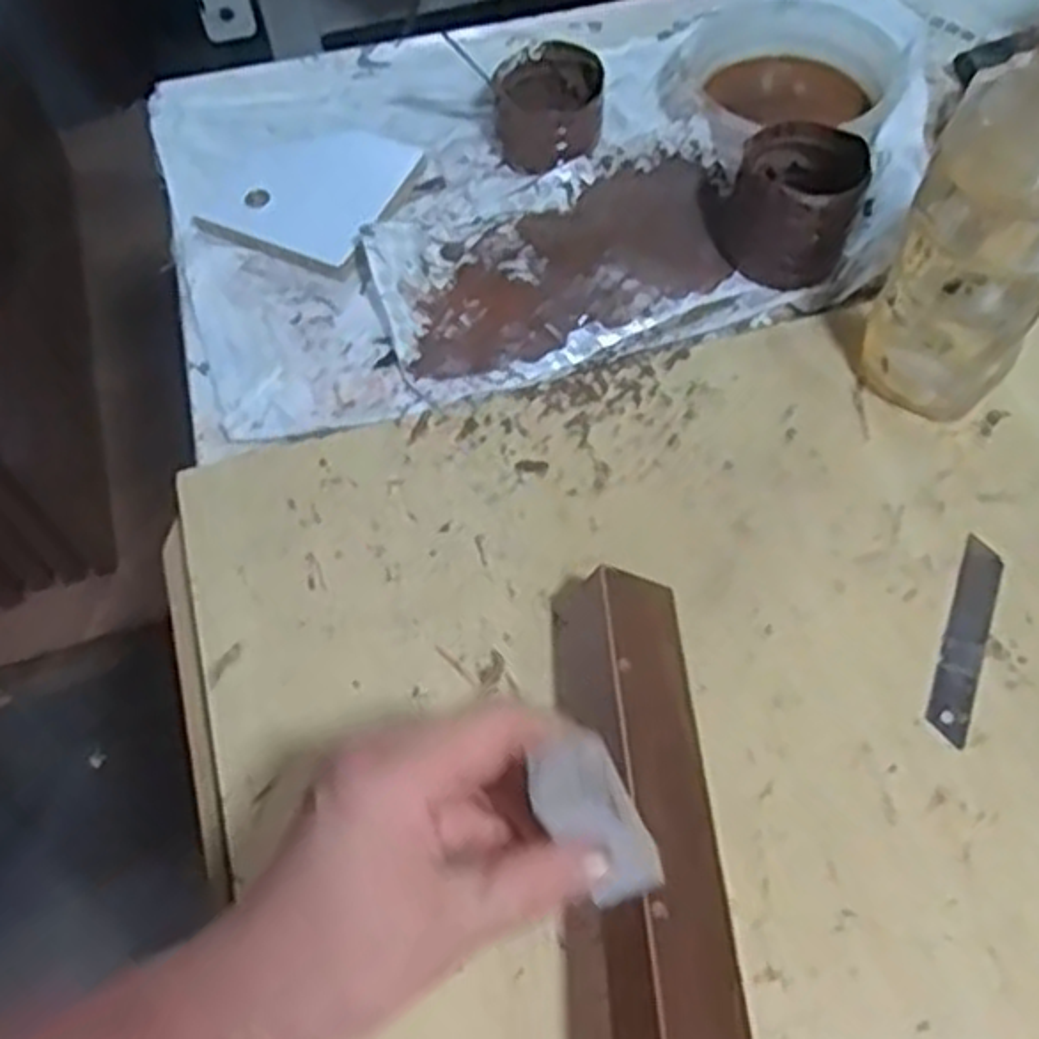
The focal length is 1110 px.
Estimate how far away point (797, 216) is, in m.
0.563
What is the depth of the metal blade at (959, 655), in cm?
48.5
